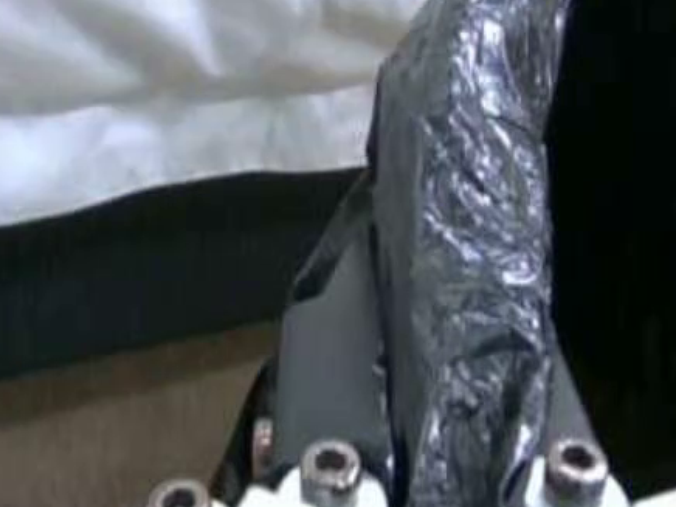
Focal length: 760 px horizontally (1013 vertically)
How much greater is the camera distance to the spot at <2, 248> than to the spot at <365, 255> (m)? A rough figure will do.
0.18 meters.
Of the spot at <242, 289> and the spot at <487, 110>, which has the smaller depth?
The spot at <487, 110>.
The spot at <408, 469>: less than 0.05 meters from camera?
No.
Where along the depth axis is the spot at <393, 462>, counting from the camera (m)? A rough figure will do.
0.10 meters.
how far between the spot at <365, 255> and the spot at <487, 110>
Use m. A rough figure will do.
0.03 meters.
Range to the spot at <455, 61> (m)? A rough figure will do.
0.11 meters.
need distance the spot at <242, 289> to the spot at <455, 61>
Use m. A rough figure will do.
0.31 meters.
